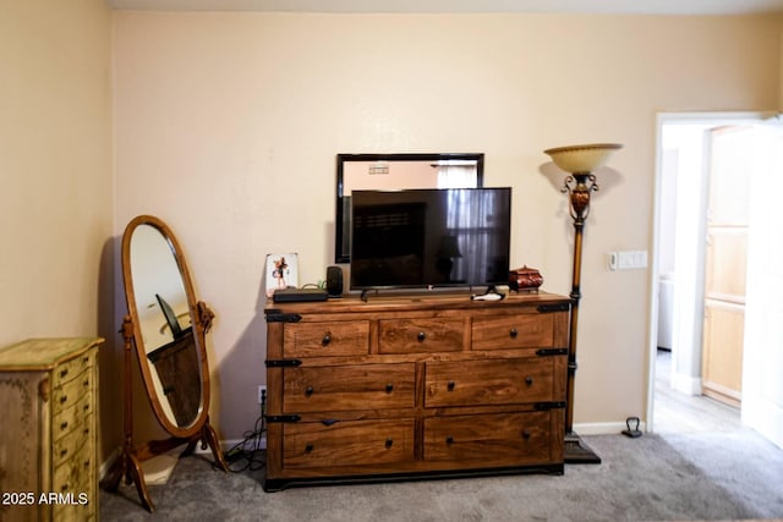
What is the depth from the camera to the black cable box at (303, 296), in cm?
232.6
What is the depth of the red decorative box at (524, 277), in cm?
262.1
